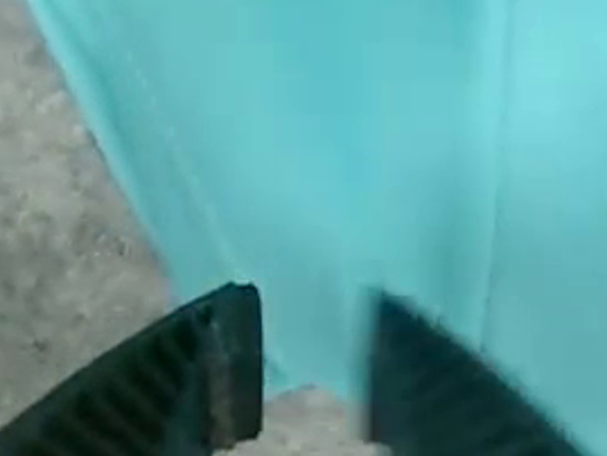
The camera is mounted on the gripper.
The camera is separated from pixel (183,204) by 7 inches.
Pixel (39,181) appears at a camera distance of 7 inches.
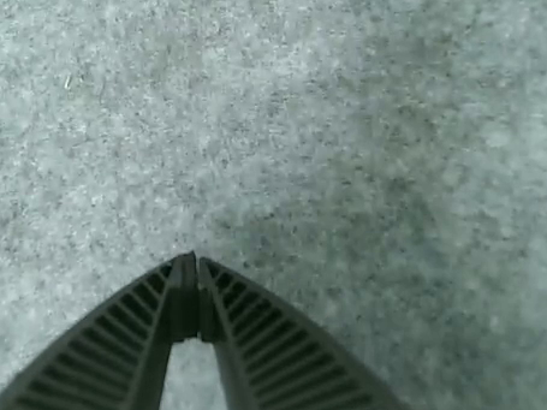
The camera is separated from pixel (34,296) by 7 inches.
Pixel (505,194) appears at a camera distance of 7 inches.
